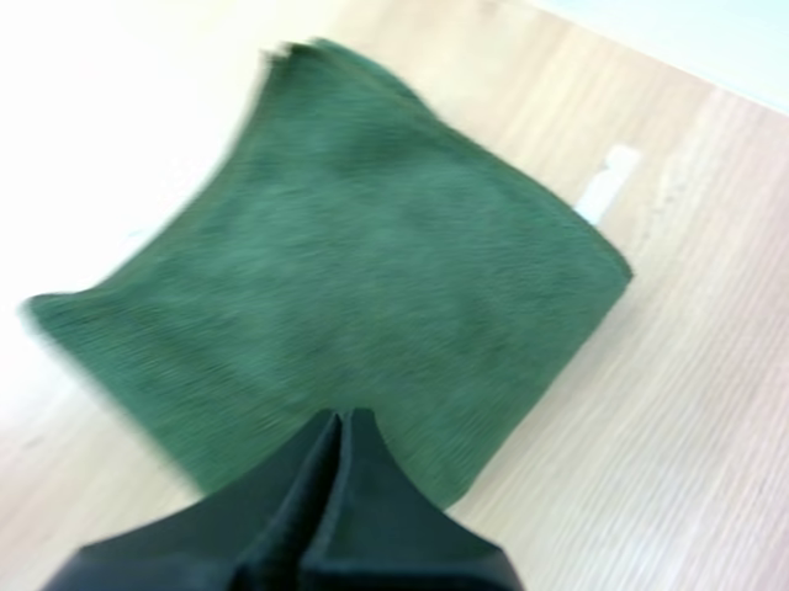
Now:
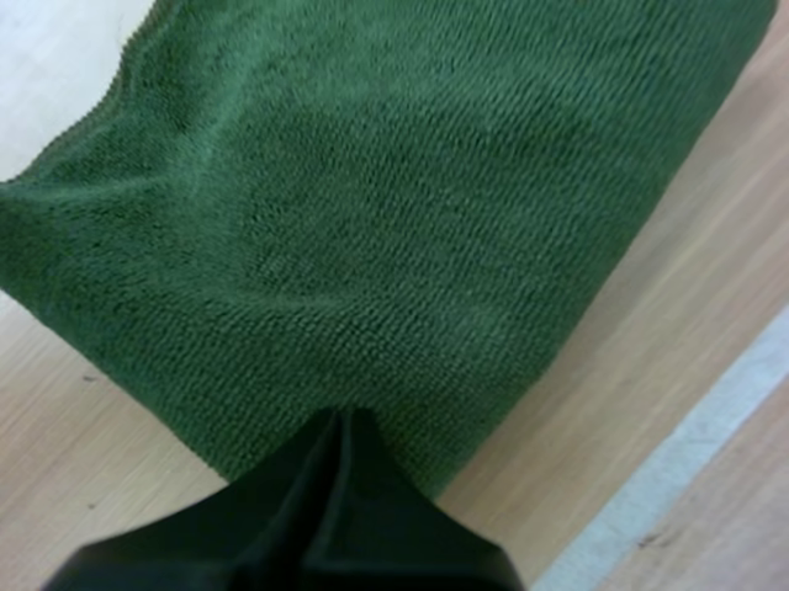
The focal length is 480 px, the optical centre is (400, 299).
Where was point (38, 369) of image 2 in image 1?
out of view
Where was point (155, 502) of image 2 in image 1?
[97, 526]
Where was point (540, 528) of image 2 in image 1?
hidden
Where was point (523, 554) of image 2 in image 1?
hidden
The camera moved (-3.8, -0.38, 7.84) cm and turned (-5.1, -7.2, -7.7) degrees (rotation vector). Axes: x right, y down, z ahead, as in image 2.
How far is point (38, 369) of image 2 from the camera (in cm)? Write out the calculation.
Same point in image 1: out of view, so can't triangulate
Depth by eye ≈ 18.2 cm
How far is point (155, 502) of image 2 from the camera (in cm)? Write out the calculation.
Same point in image 1: (97, 526)
Lens distortion: small
With the camera's turn undone = (97, 526) rotated by (5.1, 7.2, 7.7) degrees = (162, 428)
Shift in y = 428 − 502 = -74 px
Pixels from centre = 428 − 299 = 129 px
Depth = (focal length × move down − pixels from centre × move ahead) ÷ shift = (480 × (-0.38) − 129 × 7.84) ÷ (-74) = (-182.4 − 1011.36) ÷ (-74) = -1193.76 ÷ (-74) = 16.1 cm
